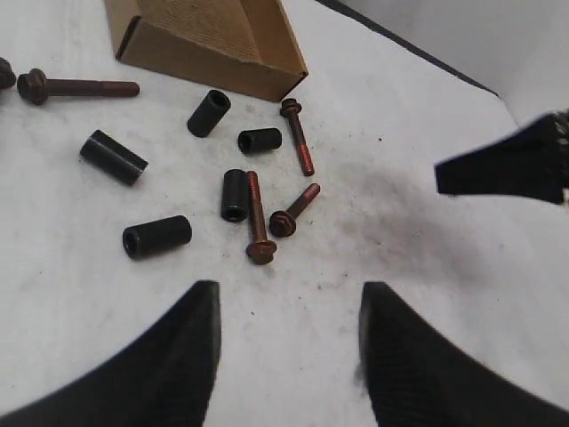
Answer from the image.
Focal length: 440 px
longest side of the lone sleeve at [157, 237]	4 cm
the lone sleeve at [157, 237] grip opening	2 cm
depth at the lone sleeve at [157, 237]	24 cm
